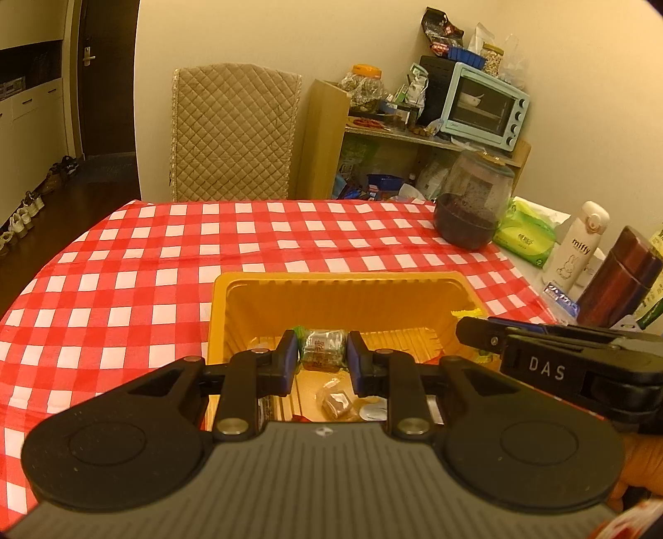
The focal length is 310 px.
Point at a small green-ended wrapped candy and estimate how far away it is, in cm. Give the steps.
Pixel: (323, 350)
Opposite edges: (317, 370), (320, 329)
Apparent size = √((320 − 317)² + (370 − 329)²) = 41 px
Actual size ≈ 2.0 cm
Distance from the camera = focal length × actual size / apparent size = 310 × 2.0 / 41 = 15.1 cm
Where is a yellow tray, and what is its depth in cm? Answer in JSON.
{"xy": [344, 290], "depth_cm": 30.6}
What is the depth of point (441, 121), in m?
1.033
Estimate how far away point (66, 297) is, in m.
0.282
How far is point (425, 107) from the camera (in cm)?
110.3
